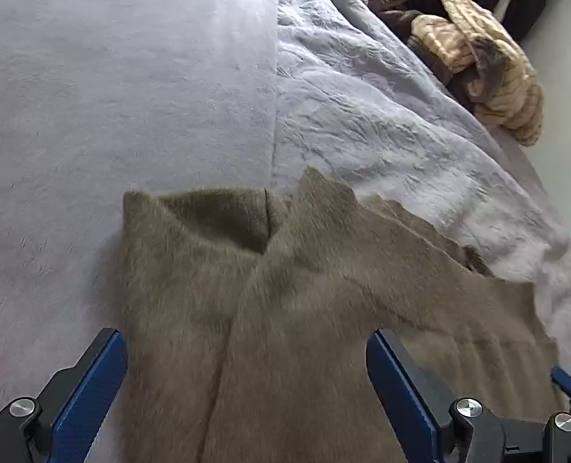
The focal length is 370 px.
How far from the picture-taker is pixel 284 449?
14.0cm

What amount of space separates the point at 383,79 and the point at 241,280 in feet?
1.259

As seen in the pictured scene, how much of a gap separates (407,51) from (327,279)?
52.4 cm

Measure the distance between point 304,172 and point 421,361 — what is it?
149 mm

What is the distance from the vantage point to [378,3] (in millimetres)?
609

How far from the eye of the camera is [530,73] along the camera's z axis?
0.599 metres

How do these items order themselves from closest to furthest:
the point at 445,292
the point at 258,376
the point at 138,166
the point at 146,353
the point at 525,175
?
the point at 146,353 → the point at 258,376 → the point at 138,166 → the point at 445,292 → the point at 525,175

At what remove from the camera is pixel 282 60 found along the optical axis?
0.343 m

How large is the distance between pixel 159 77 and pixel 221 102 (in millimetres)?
50

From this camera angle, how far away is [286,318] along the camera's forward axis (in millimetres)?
176

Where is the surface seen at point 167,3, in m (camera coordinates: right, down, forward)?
(-0.105, -0.214, 0.280)

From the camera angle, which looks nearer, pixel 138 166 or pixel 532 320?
pixel 138 166

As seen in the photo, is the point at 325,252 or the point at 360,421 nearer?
the point at 360,421

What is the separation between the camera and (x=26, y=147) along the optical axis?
5.89 inches

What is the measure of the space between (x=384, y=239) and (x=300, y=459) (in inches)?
6.17

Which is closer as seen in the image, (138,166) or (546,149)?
(138,166)

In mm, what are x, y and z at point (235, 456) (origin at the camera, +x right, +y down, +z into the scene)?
(-18, 91, 126)

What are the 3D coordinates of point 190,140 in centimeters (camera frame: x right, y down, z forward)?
(-5.9, -5.8, 22.2)

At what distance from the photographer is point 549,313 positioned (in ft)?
1.323

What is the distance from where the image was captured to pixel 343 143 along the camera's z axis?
0.308 metres

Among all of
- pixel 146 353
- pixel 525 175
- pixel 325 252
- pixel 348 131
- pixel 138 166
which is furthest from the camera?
pixel 525 175

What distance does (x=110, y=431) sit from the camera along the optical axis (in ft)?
0.382

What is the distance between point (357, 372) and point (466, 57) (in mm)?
629
